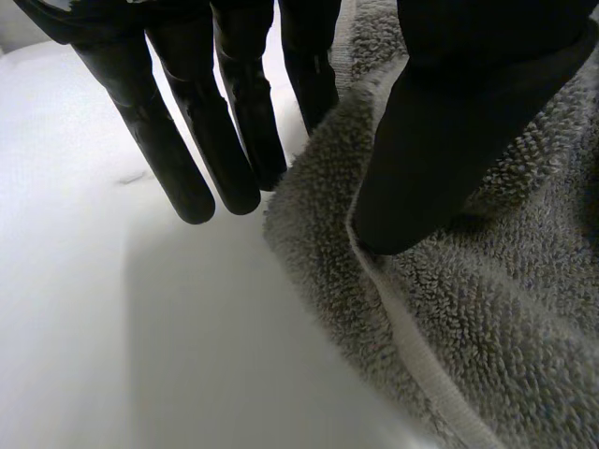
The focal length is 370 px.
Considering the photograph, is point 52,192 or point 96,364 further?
point 52,192

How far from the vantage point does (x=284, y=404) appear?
0.693 ft

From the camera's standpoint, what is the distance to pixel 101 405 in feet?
0.707

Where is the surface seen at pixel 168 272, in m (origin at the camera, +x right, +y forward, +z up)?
(-0.096, 0.268, -0.033)

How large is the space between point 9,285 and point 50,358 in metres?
0.074

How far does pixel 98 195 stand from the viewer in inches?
12.47

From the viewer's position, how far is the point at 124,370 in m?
0.227

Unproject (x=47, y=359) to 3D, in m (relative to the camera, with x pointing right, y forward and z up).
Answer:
(-0.162, 0.233, -0.085)

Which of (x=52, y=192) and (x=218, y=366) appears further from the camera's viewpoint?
(x=52, y=192)

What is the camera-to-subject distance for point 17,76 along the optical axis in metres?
0.482

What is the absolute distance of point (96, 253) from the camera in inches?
11.04

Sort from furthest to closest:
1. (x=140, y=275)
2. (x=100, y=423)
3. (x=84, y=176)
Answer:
(x=84, y=176)
(x=140, y=275)
(x=100, y=423)

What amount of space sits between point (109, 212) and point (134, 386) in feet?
0.490

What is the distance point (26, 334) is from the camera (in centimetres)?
24.4

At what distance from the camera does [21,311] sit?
254 mm

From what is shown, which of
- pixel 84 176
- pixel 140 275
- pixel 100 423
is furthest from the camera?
pixel 84 176

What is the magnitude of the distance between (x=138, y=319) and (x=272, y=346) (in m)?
0.095

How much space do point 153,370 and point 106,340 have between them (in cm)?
4.1

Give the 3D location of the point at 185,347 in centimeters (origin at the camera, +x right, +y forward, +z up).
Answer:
(-7.3, 23.5, -7.7)

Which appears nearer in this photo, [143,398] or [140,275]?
[143,398]

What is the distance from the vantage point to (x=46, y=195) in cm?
32.0
